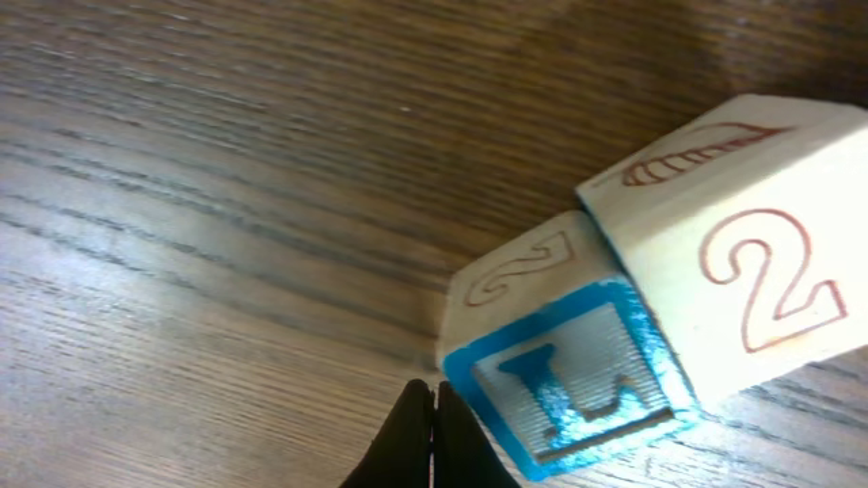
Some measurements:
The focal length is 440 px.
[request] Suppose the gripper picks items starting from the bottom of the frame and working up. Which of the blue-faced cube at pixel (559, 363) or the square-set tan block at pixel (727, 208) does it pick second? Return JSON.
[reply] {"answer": "the square-set tan block"}
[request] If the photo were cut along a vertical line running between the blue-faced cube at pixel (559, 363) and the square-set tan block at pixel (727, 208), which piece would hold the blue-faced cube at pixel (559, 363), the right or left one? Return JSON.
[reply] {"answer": "left"}
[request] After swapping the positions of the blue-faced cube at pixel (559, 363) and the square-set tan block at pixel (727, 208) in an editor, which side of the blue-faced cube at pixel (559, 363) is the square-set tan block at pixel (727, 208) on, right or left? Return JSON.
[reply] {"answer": "left"}
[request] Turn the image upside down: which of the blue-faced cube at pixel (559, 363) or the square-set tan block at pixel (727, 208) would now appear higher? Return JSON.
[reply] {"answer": "the blue-faced cube"}
